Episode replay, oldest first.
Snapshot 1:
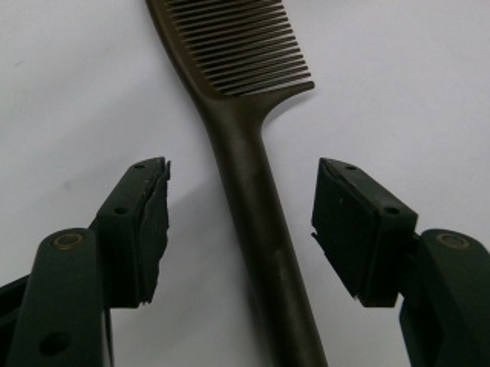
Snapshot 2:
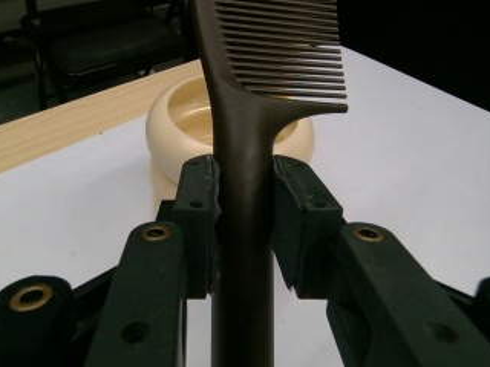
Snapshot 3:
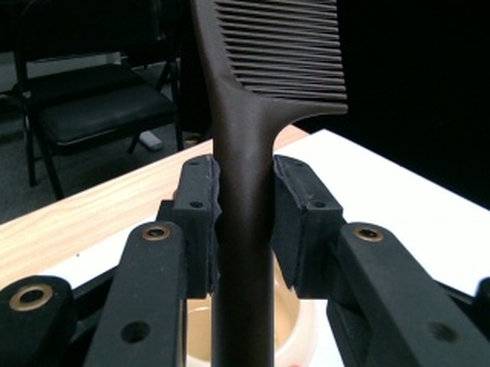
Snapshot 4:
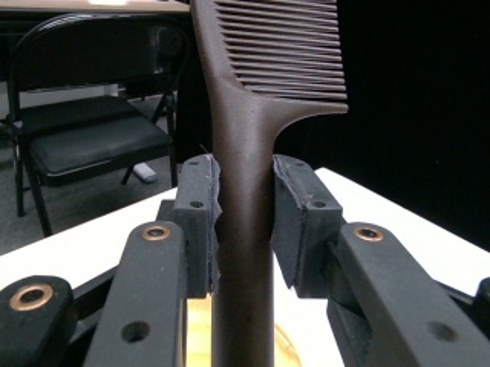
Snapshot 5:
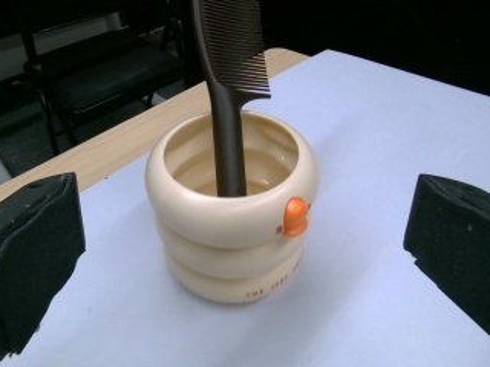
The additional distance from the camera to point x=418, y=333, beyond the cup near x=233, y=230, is 5.0 centimetres.
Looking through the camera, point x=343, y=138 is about 36.4 centimetres away.
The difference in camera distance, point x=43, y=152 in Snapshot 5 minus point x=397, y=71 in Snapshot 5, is 85.8 centimetres.
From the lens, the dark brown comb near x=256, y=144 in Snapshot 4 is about 10.3 centimetres away.
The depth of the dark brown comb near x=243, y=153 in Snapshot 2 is 10.4 centimetres.
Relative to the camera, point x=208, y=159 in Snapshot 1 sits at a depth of 12.8 centimetres.
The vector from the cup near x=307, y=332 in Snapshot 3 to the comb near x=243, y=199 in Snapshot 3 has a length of 9.2 centimetres.
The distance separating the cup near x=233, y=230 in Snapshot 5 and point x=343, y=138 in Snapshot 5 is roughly 23.7 centimetres.
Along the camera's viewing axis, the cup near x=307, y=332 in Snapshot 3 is 15.9 centimetres out.
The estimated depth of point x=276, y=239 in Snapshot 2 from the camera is 9.9 centimetres.
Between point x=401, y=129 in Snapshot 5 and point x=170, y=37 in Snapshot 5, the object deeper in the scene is point x=170, y=37 in Snapshot 5.
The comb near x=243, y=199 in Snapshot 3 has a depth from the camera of 10.1 centimetres.
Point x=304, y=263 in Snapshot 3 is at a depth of 8.2 centimetres.
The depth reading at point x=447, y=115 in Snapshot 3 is 78.5 centimetres.
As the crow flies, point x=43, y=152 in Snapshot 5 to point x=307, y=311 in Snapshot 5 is 143.6 centimetres.
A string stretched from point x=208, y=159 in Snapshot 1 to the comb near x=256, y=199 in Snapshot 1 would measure 3.3 centimetres.
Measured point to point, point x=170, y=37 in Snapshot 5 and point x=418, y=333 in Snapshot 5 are 113.3 centimetres apart.
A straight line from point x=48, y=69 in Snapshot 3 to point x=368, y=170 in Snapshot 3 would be 115.3 centimetres long.
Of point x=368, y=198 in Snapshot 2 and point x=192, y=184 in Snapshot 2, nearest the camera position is point x=192, y=184 in Snapshot 2.
